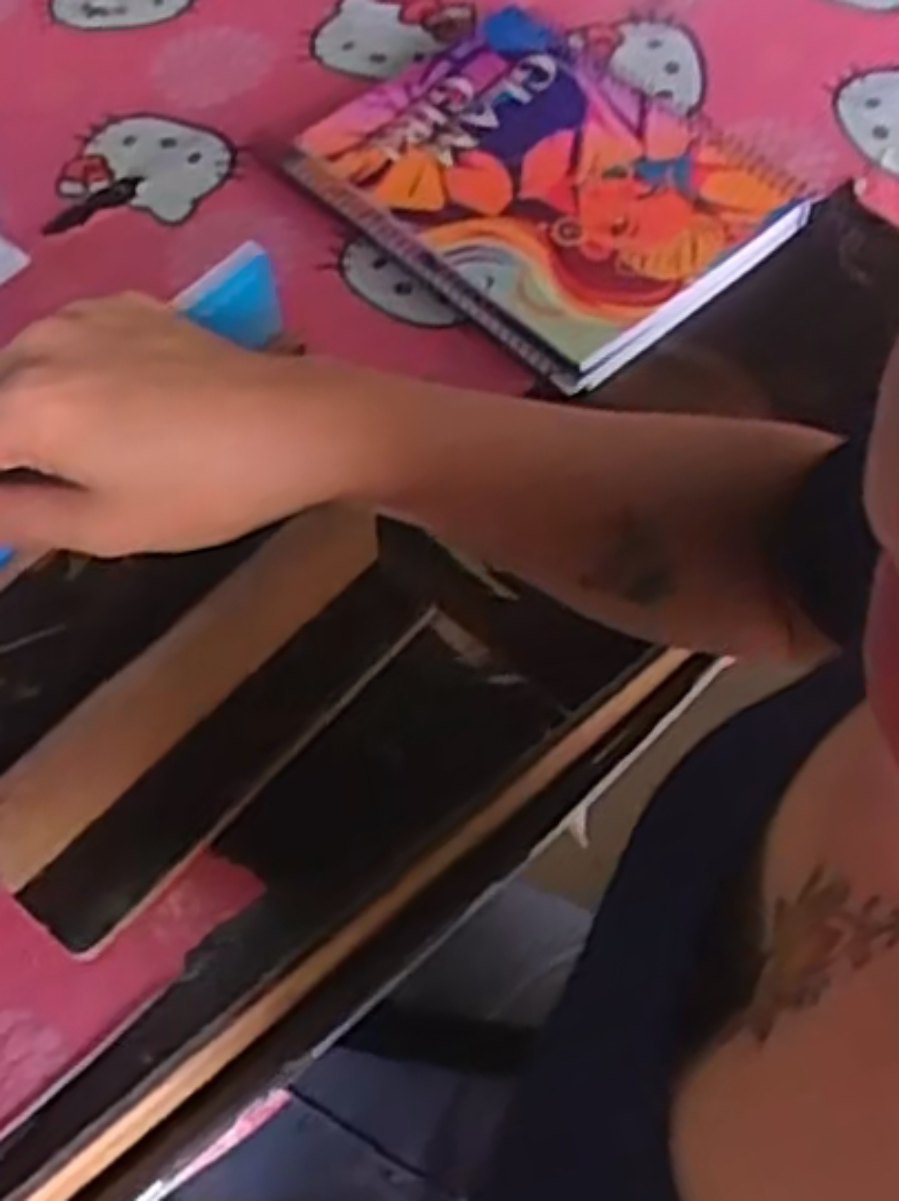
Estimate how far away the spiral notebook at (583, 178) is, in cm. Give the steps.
Endpoints: (287, 159), (815, 200)
True size ≈ 25.5 cm
Size in pixels = √((815 - 287)² + (200 - 159)²) = 530 px
Focal length ≈ 1410 px
Distance = focal length · true size / size in pixels = 1410 · 25.5 / 530 = 67.8 cm
